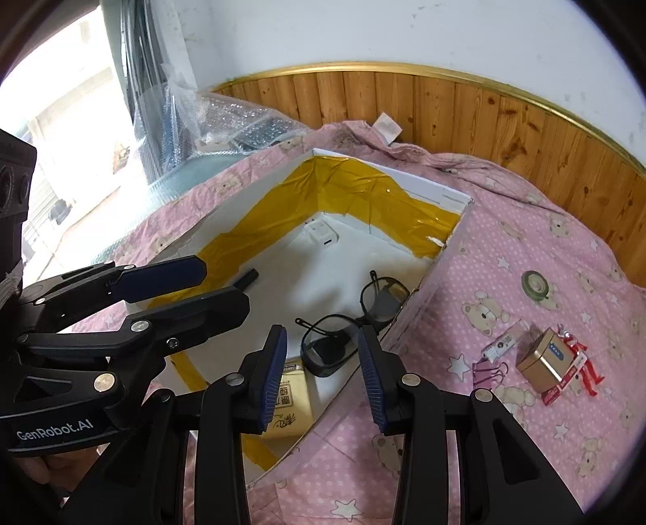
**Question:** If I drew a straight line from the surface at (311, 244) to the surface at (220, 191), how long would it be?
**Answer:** 0.263 m

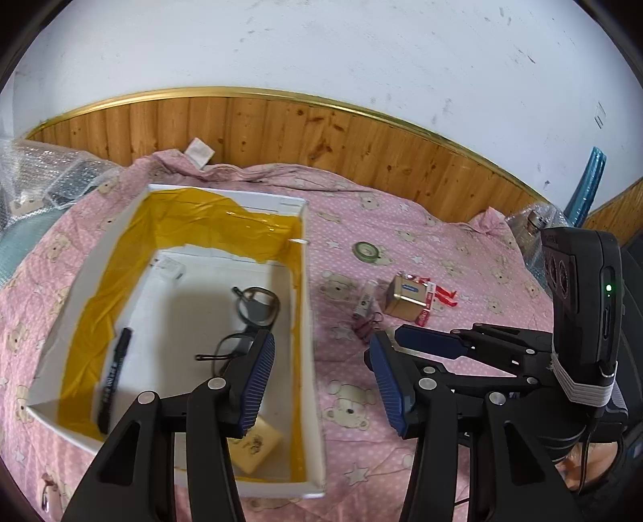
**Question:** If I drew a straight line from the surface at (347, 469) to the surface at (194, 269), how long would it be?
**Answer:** 0.328 m

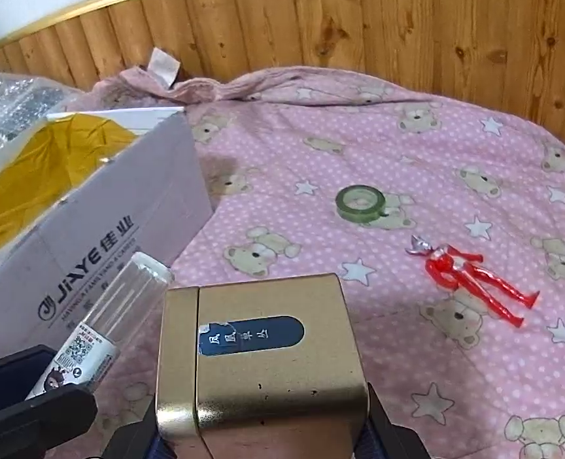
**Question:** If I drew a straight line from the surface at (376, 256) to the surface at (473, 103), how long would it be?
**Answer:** 0.286 m

